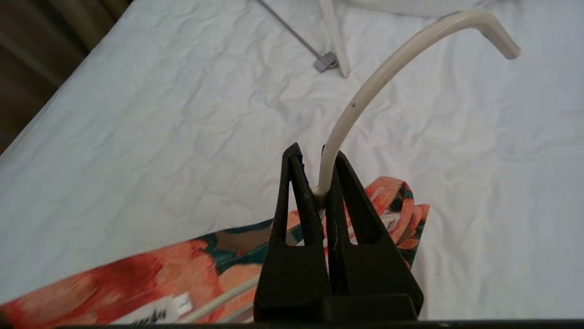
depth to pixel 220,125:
0.622 m
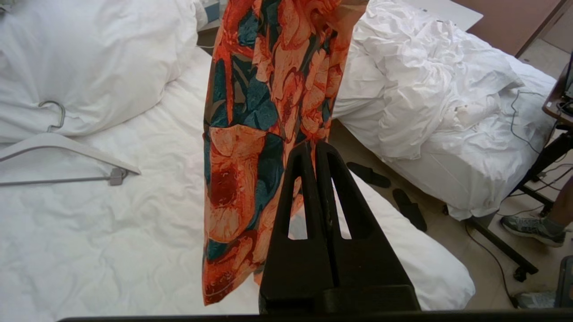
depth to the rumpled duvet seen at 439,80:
1.211 m
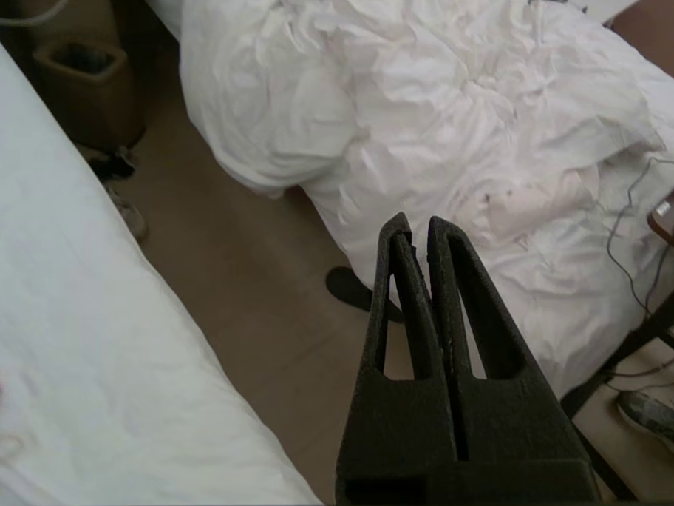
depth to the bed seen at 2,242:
0.774 m
